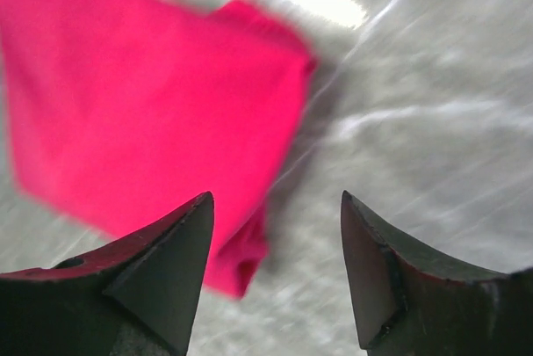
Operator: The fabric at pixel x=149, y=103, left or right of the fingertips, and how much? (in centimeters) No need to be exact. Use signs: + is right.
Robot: -8
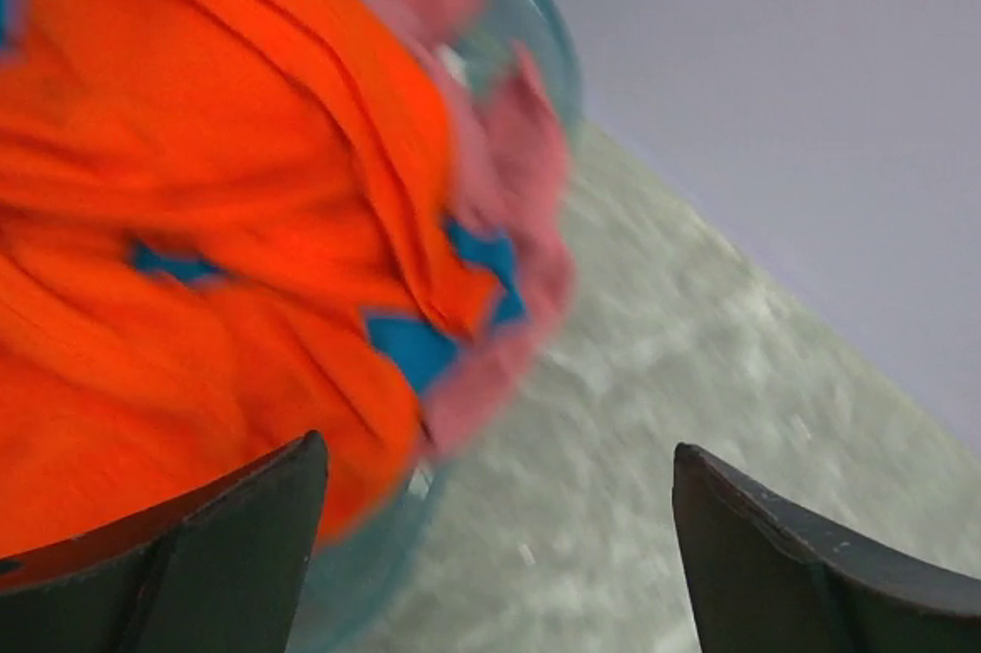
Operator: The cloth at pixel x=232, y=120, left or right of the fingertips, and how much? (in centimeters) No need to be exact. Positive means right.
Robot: -9
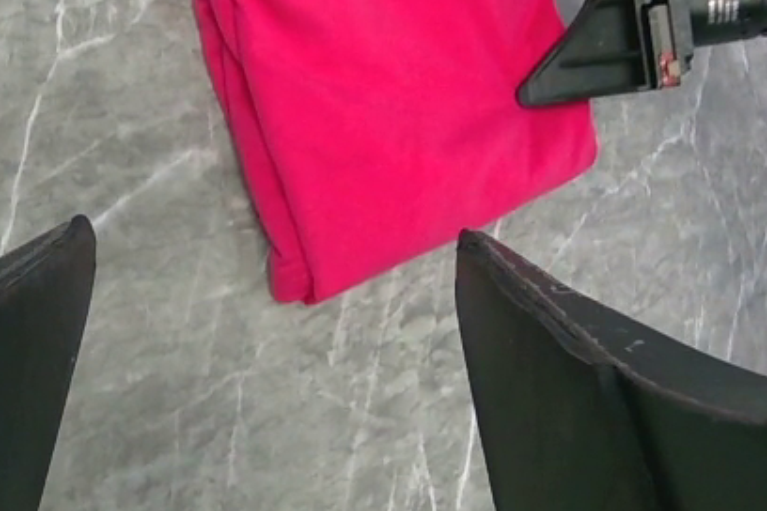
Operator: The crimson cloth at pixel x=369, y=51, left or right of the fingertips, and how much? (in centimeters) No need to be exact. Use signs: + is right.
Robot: 4
